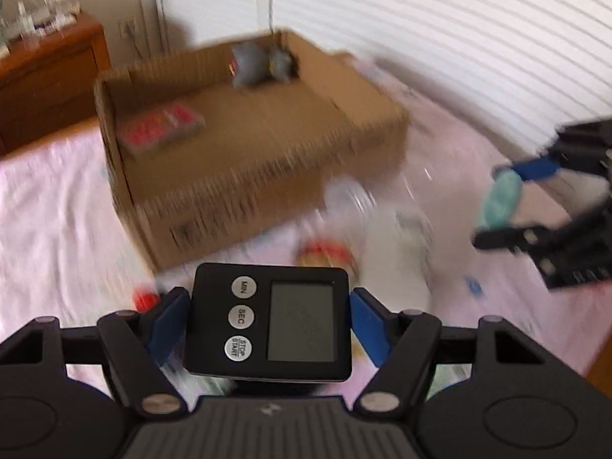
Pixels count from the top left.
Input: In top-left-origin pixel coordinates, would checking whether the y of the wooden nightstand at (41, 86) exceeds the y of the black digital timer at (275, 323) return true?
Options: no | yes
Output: no
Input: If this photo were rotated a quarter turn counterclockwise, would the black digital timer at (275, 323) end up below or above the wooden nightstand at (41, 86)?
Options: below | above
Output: above
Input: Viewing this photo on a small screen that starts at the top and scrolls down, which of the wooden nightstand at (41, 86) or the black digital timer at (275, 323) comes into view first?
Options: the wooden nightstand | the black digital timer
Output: the wooden nightstand
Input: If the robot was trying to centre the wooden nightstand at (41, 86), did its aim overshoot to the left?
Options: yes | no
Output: no
